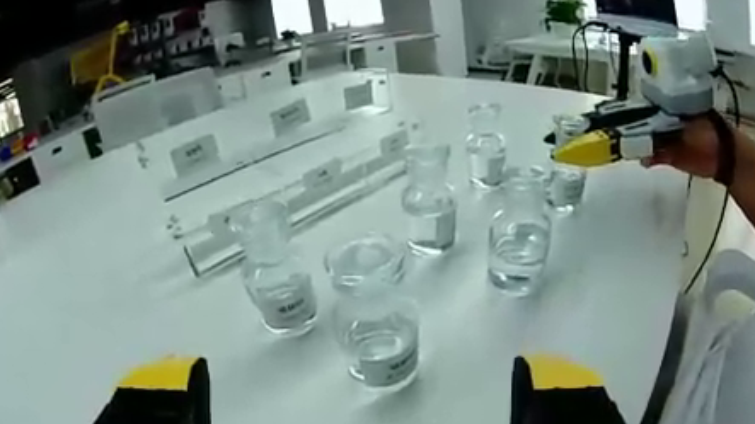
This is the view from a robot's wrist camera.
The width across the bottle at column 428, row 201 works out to 1.6 inches.
